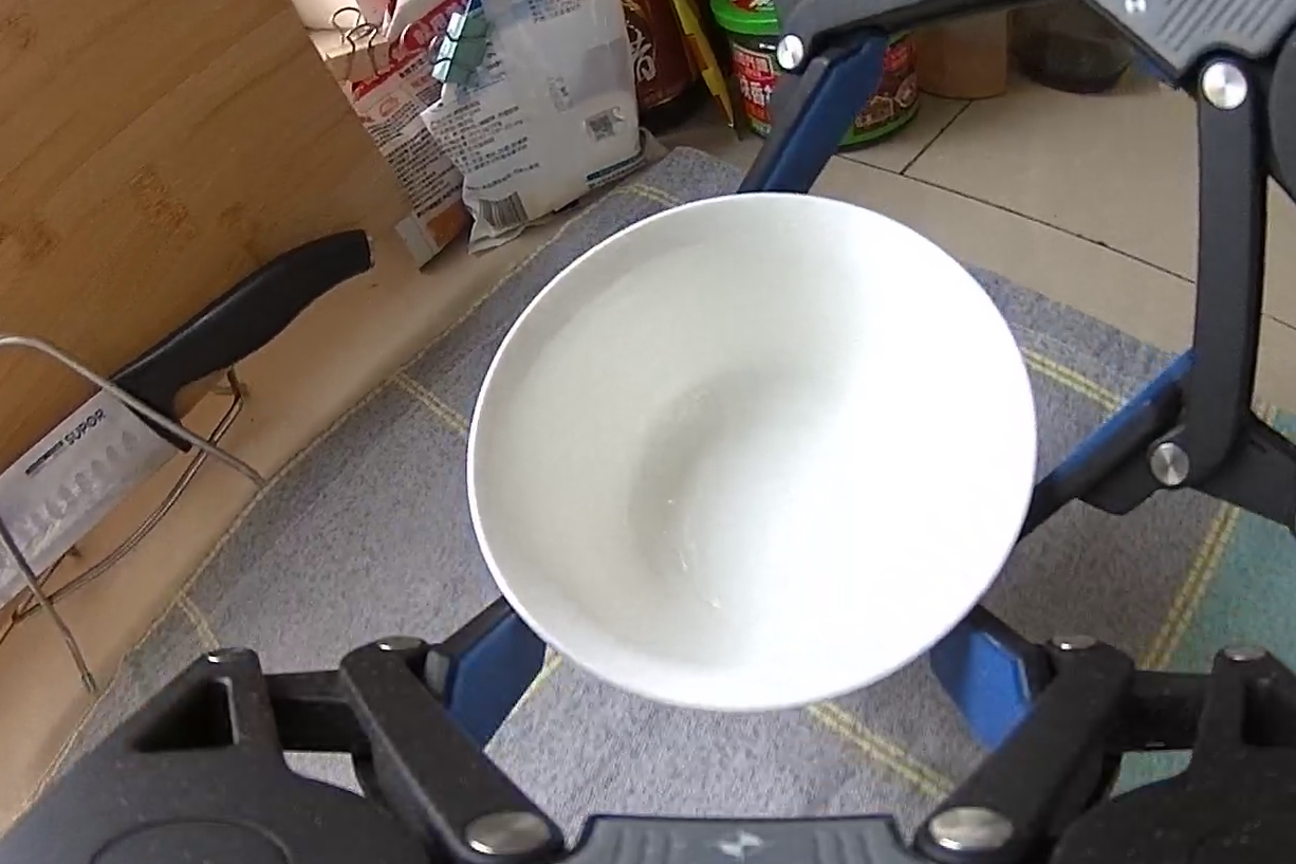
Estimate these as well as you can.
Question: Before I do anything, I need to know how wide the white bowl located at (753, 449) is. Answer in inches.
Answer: The white bowl located at (753, 449): about 4.2 in.

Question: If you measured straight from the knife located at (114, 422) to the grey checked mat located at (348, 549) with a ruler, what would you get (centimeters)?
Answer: Best guess: 12.0 cm.

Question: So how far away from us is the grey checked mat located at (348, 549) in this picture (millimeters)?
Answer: 286 mm or so.

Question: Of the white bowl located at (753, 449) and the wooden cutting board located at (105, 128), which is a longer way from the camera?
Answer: The wooden cutting board.

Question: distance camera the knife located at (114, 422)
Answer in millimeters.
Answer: About 252 mm.

